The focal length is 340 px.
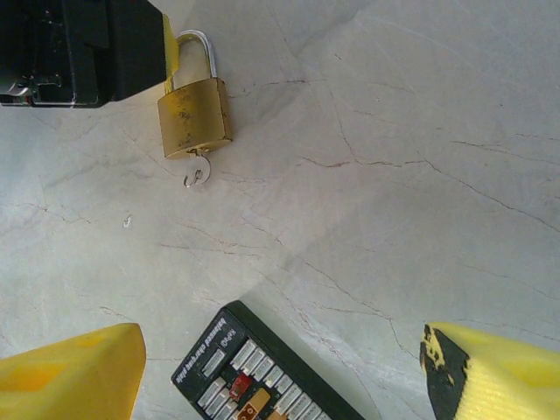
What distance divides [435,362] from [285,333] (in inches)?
5.22

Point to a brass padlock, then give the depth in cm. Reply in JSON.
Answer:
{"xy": [194, 116], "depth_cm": 20.9}

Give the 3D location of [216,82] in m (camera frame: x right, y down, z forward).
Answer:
(-0.036, -0.077, 0.206)

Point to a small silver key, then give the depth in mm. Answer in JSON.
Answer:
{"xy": [198, 171], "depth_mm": 229}

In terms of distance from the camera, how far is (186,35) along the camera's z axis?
228mm

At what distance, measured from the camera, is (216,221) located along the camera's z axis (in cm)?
22.5

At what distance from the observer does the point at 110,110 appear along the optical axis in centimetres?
25.6

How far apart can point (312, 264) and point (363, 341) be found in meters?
0.051

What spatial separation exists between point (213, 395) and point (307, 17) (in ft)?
0.761

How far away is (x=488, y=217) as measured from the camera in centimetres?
16.8

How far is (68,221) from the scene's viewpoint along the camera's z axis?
276 millimetres

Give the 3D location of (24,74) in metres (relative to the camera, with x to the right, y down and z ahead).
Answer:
(-0.104, -0.057, 0.142)

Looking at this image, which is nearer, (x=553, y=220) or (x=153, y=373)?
(x=553, y=220)

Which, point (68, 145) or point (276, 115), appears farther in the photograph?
point (68, 145)

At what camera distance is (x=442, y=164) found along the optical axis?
0.175 m

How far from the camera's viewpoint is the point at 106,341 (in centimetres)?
7.9

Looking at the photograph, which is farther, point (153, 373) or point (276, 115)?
point (153, 373)

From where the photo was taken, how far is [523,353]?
0.235 ft

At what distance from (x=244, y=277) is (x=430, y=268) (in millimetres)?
109
